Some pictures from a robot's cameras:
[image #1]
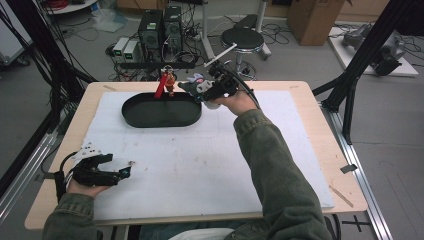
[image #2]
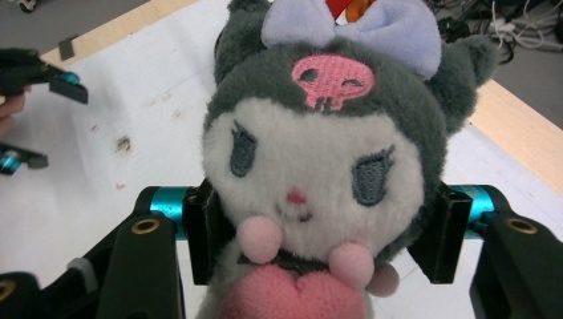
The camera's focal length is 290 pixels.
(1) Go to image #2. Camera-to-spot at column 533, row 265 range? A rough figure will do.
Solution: 5 cm
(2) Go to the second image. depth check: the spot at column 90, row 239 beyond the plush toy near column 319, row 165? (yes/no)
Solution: yes
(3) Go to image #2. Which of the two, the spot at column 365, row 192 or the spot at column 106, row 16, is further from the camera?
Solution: the spot at column 106, row 16
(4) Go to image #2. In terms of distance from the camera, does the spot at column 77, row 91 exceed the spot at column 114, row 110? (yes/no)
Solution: no
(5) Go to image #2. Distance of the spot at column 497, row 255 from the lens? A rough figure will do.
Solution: 6 cm
